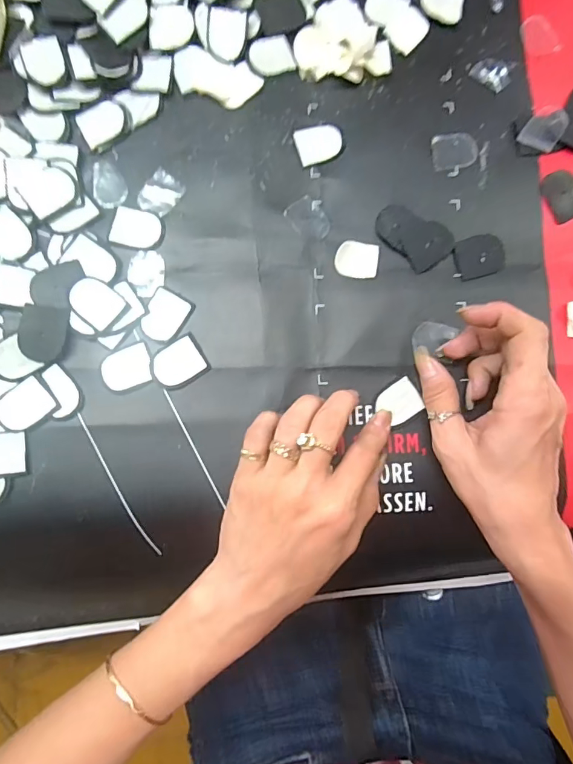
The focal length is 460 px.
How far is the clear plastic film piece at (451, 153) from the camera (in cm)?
31.1
